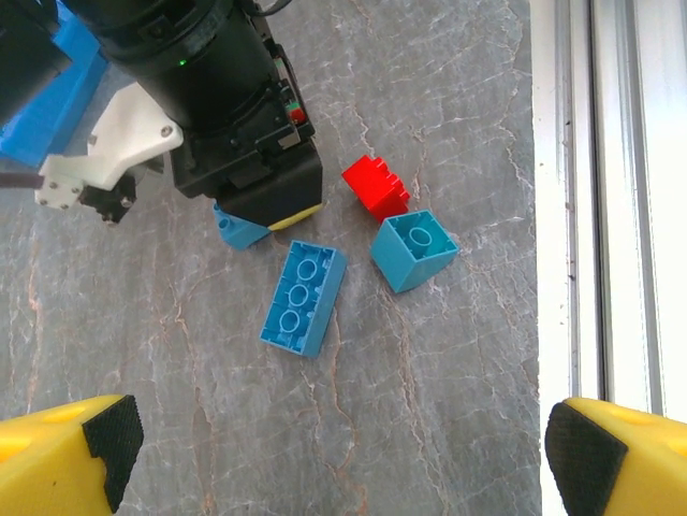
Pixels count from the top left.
<question>If the camera were centred on the long blue brick near (303, 298) and should pan to centre the square blue brick near (414, 249), which pan direction would be an error, left or right?
[a] right
[b] left</question>
<answer>b</answer>
<question>If a pointer moved straight across the picture from left to right, would it pass the square blue brick near (414, 249) before the long blue brick near (303, 298)?
[a] no
[b] yes</question>
<answer>a</answer>
<question>If the image is revealed gradually from the bottom up, which of the long blue brick near (303, 298) or the red brick near (376, 189) appears first?
[a] the long blue brick
[b] the red brick</question>
<answer>a</answer>
